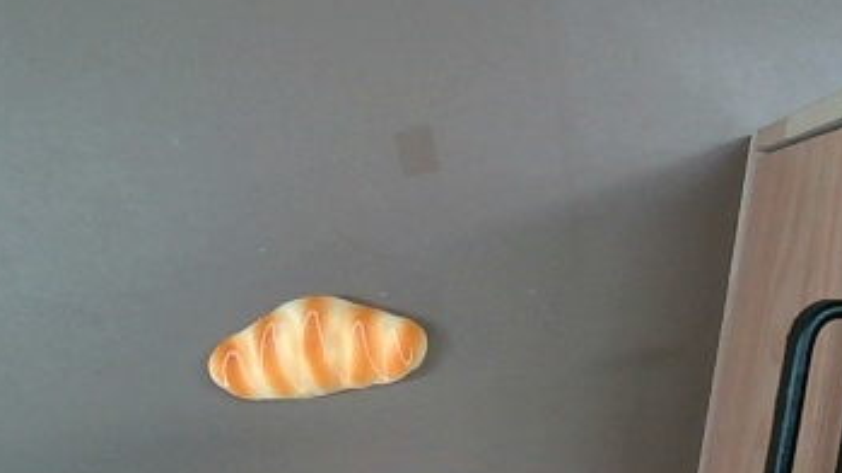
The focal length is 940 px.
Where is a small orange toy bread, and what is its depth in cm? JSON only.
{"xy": [319, 346], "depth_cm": 57.5}
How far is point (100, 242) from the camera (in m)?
0.601
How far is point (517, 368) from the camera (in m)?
0.614
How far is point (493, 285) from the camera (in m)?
0.608
